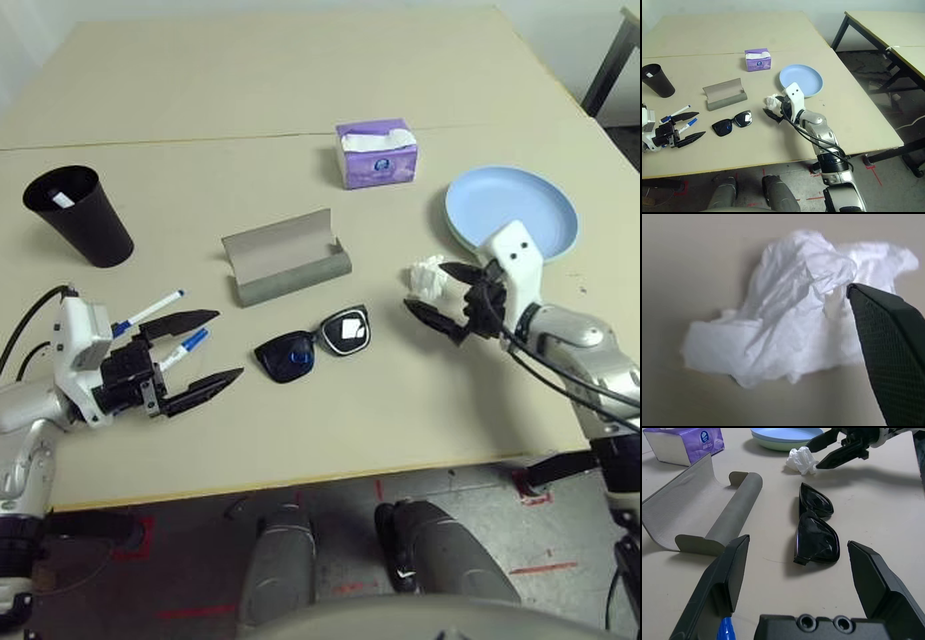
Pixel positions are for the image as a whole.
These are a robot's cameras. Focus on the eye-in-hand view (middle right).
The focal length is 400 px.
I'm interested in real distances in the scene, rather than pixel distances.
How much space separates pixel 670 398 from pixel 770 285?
58 mm

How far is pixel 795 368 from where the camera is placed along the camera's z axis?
15.1 cm

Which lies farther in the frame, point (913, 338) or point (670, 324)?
point (670, 324)

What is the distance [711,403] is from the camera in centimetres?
14.4

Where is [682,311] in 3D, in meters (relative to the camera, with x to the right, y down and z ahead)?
(-0.041, -0.003, 0.159)

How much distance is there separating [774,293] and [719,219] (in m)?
0.055

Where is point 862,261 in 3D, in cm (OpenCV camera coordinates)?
(3.1, -2.3, 16.4)

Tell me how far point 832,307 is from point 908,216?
0.246ft

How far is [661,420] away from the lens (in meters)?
0.138

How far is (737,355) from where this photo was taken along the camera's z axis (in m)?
0.148

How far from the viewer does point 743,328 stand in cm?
14.9

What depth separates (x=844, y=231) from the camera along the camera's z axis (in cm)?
19.0

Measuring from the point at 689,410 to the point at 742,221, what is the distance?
0.091 meters

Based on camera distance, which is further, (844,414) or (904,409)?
(844,414)

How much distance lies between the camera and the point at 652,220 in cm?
17.7

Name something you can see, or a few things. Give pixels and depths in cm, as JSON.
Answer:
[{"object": "crumpled tissue", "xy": [794, 309], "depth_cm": 14.5}]

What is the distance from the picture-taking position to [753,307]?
158 mm
